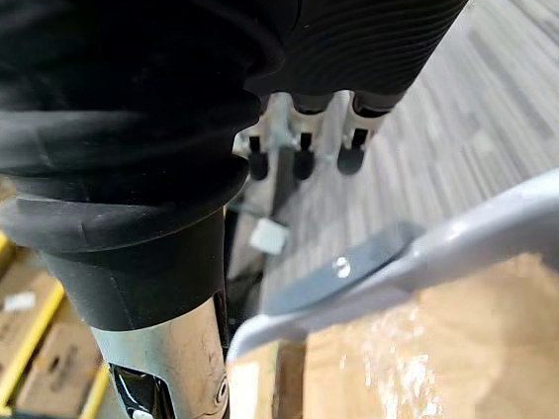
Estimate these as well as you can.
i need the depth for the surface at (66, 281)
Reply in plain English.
The range from the camera to the surface at (66, 281) is 6.7 centimetres.
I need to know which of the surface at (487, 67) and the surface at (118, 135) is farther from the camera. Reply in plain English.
Measured from the camera, the farther of the surface at (487, 67) and the surface at (118, 135) is the surface at (487, 67).
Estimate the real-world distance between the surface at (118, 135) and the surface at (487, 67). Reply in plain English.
Measured point to point, the surface at (118, 135) and the surface at (487, 67) are 95.0 centimetres apart.
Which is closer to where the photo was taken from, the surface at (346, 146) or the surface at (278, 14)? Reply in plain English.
Of the surface at (346, 146) and the surface at (278, 14), nearest the camera position is the surface at (278, 14).
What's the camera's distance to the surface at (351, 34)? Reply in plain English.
The depth of the surface at (351, 34) is 7.3 centimetres.
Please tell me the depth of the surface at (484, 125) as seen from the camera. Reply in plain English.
The surface at (484, 125) appears at a camera distance of 72.5 centimetres.
